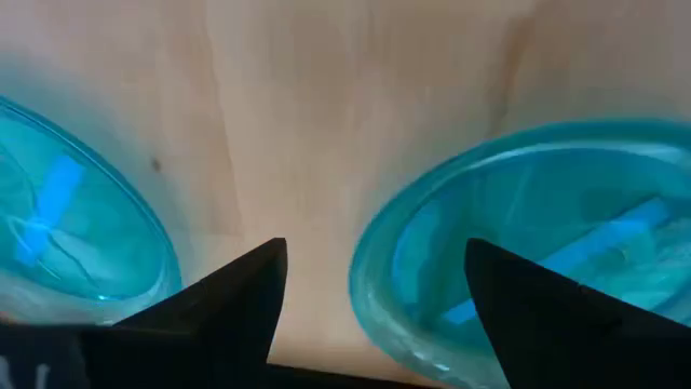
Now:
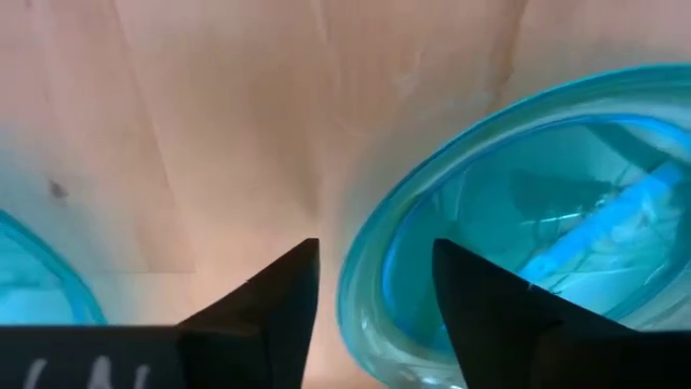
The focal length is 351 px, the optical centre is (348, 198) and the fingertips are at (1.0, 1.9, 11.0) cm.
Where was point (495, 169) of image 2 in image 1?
[492, 183]
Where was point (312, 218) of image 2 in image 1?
[338, 204]
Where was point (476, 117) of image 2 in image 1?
[477, 138]
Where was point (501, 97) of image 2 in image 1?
[500, 125]
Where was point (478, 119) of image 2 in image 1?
[480, 140]
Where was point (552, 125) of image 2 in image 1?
[551, 153]
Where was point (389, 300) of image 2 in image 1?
[396, 280]
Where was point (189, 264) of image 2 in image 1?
[239, 230]
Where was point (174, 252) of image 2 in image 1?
[231, 220]
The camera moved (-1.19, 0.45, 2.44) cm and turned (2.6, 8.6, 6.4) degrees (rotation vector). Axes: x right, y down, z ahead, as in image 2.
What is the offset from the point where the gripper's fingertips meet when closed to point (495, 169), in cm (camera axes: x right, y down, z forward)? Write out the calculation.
In image 1: (492, 183)
Lens distortion: small
With the camera's turn undone = (492, 183) rotated by (-2.6, -8.6, -6.4) degrees = (432, 187)
Shift in x = 432 - 495 = -63 px
Pixels from centre = 432 - 348 = 84 px
Depth = (focal length × move right - pixels from centre × move ahead) / shift = (351 × (-1.19) - 84 × 2.44) / (-63) = (-417.69 - 204.96) / (-63) = -622.65 / (-63) = 9.9 cm
Right of the camera = (x - centre x) × depth / focal length = (495 - 348) × 9.9 / 351 = 4.1 cm
Down from the camera = (y - centre y) × depth / focal length = (169 - 198) × 9.9 / 351 = -0.8 cm
Offset = (right, down, depth) - fingertips = (4.1, -0.8, 9.9) - (1.0, 1.9, 11.0) = (3.1, -2.7, -1.1) cm
Would the fingertips close on that exact spot? no
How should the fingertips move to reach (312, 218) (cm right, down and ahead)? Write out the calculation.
In image 1: (338, 204)
Lens distortion: small
With the camera's turn undone = (338, 204) rotated by (-2.6, -8.6, -6.4) degrees = (286, 224)
Shift in x = 286 - 312 = -26 px
Pixels from centre = 286 - 348 = -62 px
Depth = (focal length × move right - pixels from centre × move ahead) / shift = (351 × (-1.19) - (-62) × 2.44) / (-26) = (-417.69 - (-151.28)) / (-26) = -266.41 / (-26) = 10.2 cm
Right of the camera = (x - centre x) × depth / focal length = (312 - 348) × 10.2 / 351 = -1.0 cm
Down from the camera = (y - centre y) × depth / focal length = (218 - 198) × 10.2 / 351 = 0.6 cm
Offset = (right, down, depth) - fingertips = (-1.0, 0.6, 10.2) - (1.0, 1.9, 11.0) = (-2.0, -1.3, -0.8) cm
Would the fingertips close on that exact spot? maybe
